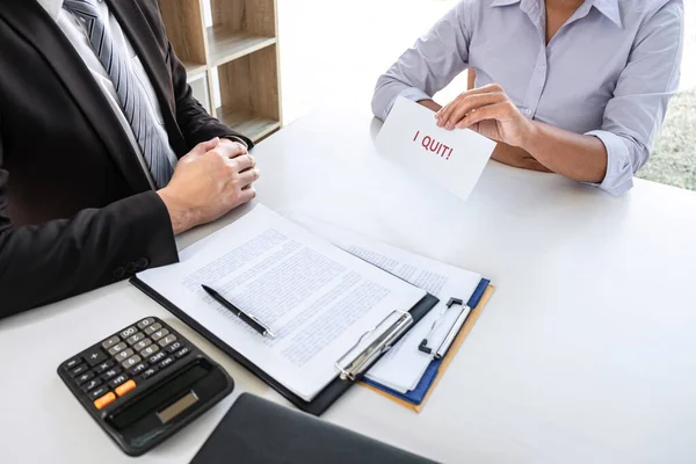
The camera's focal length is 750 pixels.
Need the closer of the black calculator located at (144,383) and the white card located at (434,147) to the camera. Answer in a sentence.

When the black calculator located at (144,383) and the white card located at (434,147) are compared by distance to the camera, the closer is the black calculator.

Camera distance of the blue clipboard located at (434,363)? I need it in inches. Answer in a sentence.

The blue clipboard located at (434,363) appears at a camera distance of 34in.

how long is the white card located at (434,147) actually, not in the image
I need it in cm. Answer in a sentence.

The real-world length of the white card located at (434,147) comes to approximately 17cm.

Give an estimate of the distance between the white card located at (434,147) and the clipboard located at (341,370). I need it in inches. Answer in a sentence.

The white card located at (434,147) and the clipboard located at (341,370) sit about 18in from each other.

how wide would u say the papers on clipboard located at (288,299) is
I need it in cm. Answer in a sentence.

The breadth of the papers on clipboard located at (288,299) is about 19cm.

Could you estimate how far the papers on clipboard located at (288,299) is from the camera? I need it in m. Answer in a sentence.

The depth of the papers on clipboard located at (288,299) is 0.93m.

